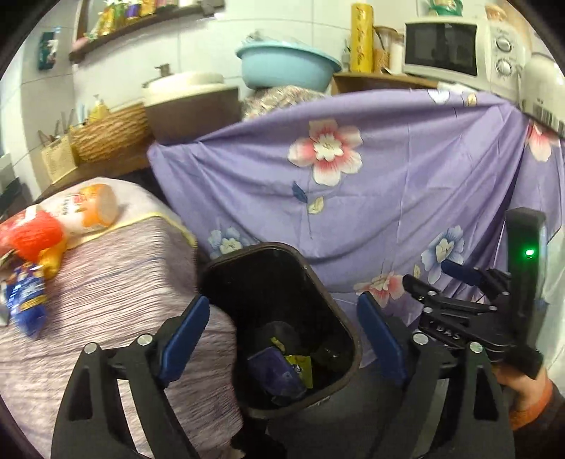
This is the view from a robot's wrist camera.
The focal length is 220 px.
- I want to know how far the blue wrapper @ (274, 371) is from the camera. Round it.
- 18 in
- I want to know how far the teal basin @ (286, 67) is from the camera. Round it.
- 18 in
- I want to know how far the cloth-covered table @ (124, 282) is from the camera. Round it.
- 6 in
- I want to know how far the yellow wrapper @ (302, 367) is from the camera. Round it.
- 19 in
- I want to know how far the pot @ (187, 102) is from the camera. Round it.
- 15 in
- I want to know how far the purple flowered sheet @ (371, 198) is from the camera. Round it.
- 17 in
